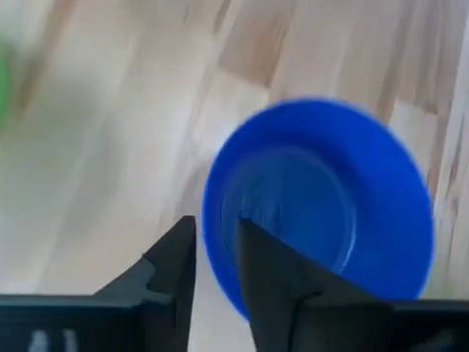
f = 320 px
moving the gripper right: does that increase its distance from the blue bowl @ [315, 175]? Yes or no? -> No.
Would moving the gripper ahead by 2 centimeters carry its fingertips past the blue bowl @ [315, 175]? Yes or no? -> No.
